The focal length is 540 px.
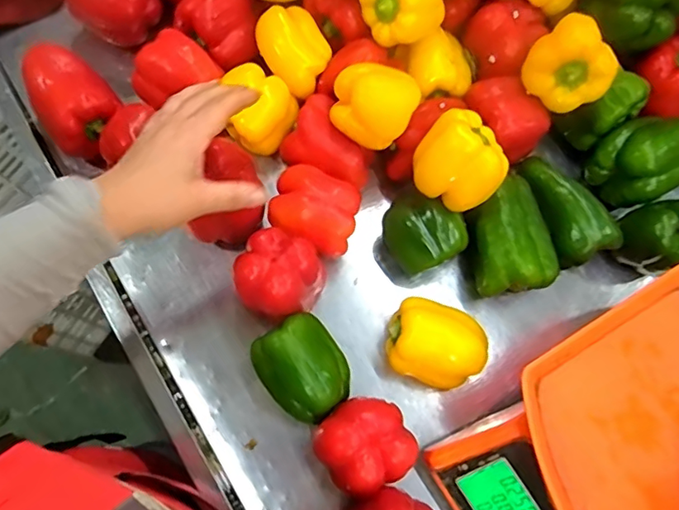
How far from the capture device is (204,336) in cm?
56.3

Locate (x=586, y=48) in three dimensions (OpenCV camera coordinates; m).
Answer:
(0.225, -0.188, 0.514)

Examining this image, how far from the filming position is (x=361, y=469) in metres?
0.46

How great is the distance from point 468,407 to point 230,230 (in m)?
0.31

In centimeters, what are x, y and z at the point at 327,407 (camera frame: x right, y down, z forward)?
(-1.1, 13.9, 49.1)

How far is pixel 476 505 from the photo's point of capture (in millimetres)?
487

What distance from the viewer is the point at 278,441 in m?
0.54

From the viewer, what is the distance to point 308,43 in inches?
22.94

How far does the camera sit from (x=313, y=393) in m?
0.48

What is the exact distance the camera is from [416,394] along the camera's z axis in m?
0.55

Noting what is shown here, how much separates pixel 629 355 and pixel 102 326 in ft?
3.76

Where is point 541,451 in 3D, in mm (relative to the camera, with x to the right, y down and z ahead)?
(159, 156, 428)

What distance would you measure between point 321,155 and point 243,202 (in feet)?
0.44

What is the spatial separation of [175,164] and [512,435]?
351mm

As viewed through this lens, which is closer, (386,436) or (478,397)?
(386,436)

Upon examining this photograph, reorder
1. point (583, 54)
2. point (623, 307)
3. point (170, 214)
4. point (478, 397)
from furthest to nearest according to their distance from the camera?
1. point (478, 397)
2. point (583, 54)
3. point (623, 307)
4. point (170, 214)

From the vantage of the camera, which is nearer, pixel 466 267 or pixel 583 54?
pixel 583 54

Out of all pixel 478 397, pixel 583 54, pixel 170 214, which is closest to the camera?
pixel 170 214

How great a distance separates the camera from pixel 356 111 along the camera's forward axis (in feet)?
1.71

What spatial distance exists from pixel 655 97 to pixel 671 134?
0.194 feet

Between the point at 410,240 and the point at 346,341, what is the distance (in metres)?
0.12

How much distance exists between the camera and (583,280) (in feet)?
1.96
